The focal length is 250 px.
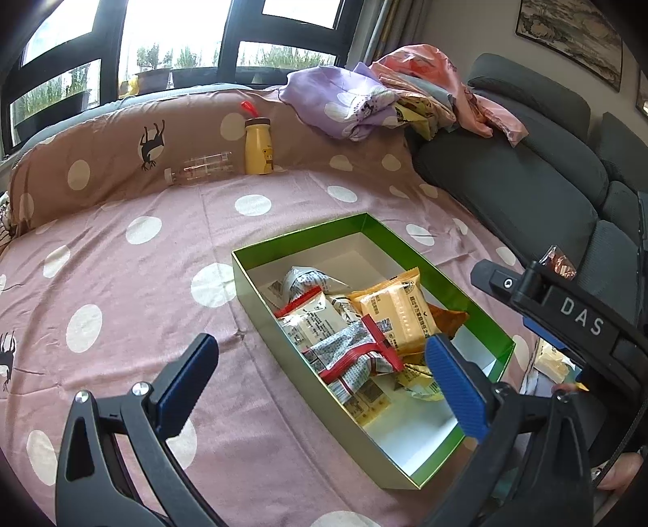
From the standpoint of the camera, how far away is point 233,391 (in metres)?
0.20

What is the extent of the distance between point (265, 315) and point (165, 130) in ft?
1.62

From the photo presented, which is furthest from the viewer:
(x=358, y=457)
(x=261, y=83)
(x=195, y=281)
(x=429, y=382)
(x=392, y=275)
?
(x=261, y=83)

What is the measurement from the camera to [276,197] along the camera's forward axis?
17.95 inches

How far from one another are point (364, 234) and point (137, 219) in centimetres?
38.4

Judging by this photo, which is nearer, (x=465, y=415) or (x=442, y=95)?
(x=465, y=415)

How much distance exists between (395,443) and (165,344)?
0.840ft

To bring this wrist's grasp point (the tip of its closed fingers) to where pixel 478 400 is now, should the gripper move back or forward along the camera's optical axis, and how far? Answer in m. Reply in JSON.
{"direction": "back", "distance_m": 0.069}

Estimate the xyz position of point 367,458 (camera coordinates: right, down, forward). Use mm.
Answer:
(33, 151, 149)

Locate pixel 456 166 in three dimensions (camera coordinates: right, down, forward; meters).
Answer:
(0.421, -0.317, 0.673)

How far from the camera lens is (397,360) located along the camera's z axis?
202 millimetres

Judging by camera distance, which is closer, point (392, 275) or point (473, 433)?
point (473, 433)

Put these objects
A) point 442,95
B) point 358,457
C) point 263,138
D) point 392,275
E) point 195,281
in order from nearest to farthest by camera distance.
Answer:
point 358,457 → point 195,281 → point 392,275 → point 263,138 → point 442,95

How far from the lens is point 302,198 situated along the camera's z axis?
1.536ft

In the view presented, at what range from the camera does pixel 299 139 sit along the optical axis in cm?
56.2

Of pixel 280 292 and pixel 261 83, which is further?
pixel 261 83

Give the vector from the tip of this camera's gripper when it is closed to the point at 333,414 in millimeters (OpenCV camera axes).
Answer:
(6, 79, 36)

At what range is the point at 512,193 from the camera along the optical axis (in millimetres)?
559

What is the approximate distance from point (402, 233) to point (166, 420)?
1.559 feet

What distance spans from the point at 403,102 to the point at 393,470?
2.587 feet

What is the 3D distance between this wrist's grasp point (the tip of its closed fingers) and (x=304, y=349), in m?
0.10

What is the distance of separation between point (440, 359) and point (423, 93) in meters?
0.77

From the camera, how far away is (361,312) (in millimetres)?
257

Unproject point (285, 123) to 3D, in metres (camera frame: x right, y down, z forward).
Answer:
(-0.096, -0.347, 0.530)

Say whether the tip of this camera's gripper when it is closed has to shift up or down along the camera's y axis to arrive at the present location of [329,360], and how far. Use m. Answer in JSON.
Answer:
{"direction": "down", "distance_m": 0.046}

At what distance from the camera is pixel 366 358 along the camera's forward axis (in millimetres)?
189

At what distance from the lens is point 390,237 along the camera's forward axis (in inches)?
12.72
